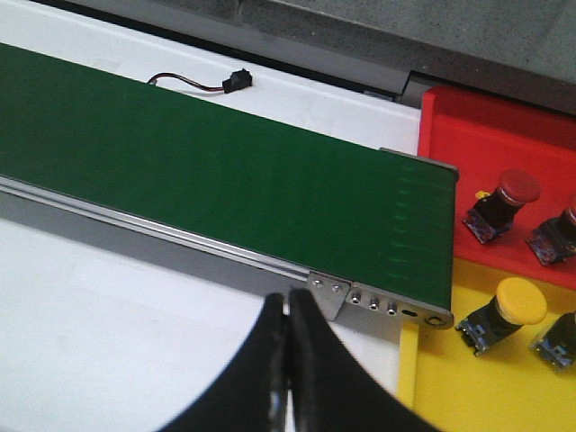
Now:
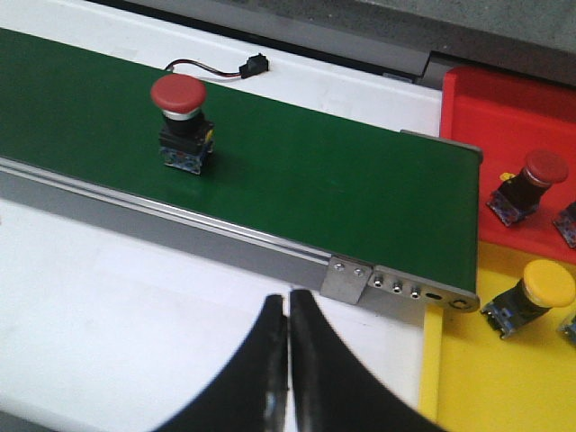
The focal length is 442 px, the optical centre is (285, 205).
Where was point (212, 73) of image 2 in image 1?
[196, 87]
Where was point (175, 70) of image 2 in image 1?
[157, 83]
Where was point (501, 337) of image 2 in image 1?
[475, 353]
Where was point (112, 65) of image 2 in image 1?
[93, 77]
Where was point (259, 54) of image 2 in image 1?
[243, 69]
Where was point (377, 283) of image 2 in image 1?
[355, 299]
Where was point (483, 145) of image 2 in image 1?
[460, 164]
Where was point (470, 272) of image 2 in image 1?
[445, 289]
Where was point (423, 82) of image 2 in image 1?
[403, 100]
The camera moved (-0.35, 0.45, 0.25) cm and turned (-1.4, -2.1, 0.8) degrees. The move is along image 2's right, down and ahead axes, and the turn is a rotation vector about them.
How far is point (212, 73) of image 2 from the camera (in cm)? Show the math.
Match in image 1: (196, 87)
Lens distortion: small
Without the rotation = (196, 87) rotated by (1.4, 2.1, -0.8) degrees = (210, 77)
Shift in y = 77 - 73 = 4 px, too small to triangulate
Depth ≈ 54.5 cm
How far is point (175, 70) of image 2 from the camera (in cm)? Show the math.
Match in image 1: (157, 83)
Lens distortion: small
Without the rotation = (157, 83) rotated by (1.4, 2.1, -0.8) degrees = (172, 74)
Shift in y = 74 - 70 = 4 px, too small to triangulate
Depth ≈ 54.5 cm
